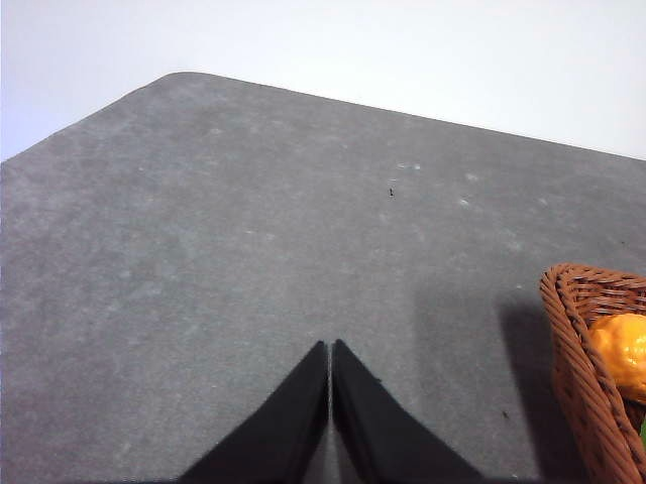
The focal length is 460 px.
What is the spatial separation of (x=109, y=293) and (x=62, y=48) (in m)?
0.635

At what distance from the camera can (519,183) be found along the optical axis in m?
0.563

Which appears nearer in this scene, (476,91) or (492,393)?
(492,393)

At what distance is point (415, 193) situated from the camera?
0.495 meters

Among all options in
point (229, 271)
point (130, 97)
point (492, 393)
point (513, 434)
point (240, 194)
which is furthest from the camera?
point (130, 97)

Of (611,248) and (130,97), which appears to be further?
(130,97)

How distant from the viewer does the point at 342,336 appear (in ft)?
0.984

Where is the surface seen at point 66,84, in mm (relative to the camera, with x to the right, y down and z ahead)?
(-452, -264, 772)

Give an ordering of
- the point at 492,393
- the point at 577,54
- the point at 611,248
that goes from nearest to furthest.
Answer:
the point at 492,393 → the point at 611,248 → the point at 577,54

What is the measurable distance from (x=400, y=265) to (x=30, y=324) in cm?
25.6

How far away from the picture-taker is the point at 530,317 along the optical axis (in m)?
0.348

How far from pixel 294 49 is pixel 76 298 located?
21.09 inches

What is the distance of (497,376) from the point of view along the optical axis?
293 millimetres

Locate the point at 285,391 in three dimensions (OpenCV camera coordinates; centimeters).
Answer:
(-1.1, 3.2, 9.7)

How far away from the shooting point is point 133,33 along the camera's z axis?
715mm

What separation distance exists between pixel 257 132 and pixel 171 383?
1.249ft

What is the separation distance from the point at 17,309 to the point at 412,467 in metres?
0.286

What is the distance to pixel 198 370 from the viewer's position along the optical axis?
0.258m

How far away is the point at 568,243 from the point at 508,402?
239mm

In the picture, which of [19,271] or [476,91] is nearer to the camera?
[19,271]

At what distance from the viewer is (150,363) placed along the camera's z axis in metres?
0.258

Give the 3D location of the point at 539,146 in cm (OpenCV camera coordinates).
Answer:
(30.7, -14.3, 69.6)

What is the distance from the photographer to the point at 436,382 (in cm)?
28.0
